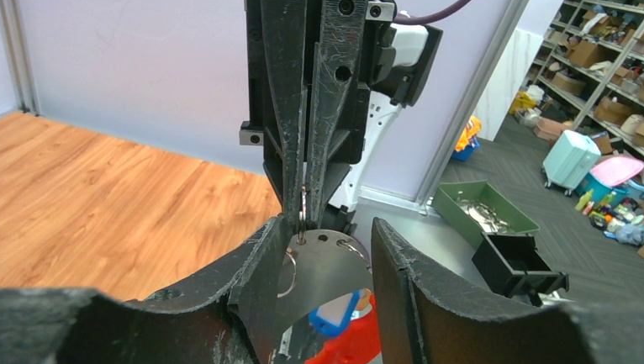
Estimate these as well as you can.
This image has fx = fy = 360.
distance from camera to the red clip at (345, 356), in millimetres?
189 millimetres

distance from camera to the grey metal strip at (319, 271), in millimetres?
157 millimetres

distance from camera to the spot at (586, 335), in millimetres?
32 millimetres

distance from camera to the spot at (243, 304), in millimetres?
75 millimetres

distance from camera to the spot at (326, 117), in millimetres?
172 millimetres

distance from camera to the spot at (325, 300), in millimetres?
162 millimetres

